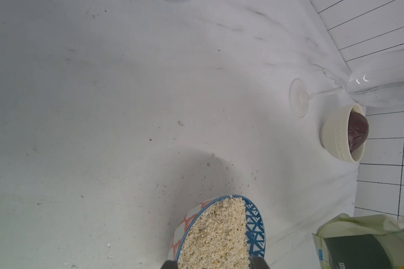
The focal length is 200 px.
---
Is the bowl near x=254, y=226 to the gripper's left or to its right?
right
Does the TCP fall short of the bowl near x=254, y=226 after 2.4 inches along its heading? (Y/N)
Y
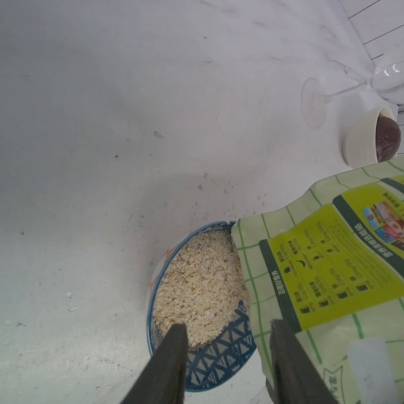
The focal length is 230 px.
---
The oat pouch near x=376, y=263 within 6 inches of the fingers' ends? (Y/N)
Y
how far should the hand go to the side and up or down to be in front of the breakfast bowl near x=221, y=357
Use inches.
right by 0.2, then down by 4.2
